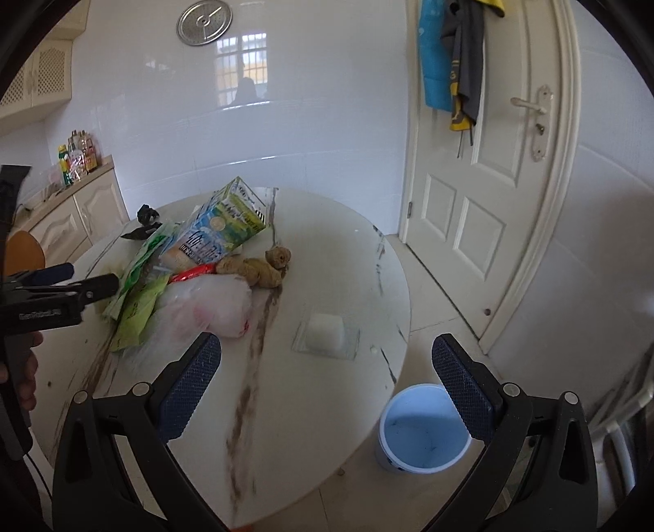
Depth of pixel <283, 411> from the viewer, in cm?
13.4 cm

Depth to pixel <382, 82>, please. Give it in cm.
99.8 cm

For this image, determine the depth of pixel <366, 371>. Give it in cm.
15.6 cm

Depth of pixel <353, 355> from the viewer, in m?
0.168 m

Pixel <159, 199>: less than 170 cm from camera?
Yes

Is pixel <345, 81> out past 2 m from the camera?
No

